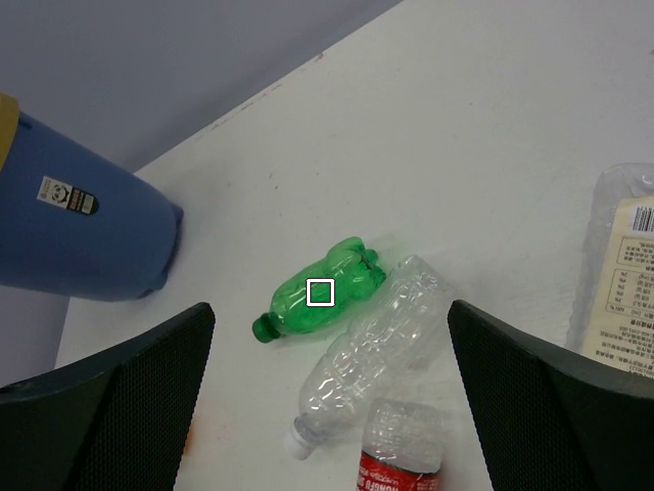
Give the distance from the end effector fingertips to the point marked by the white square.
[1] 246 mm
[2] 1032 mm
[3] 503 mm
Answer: 1
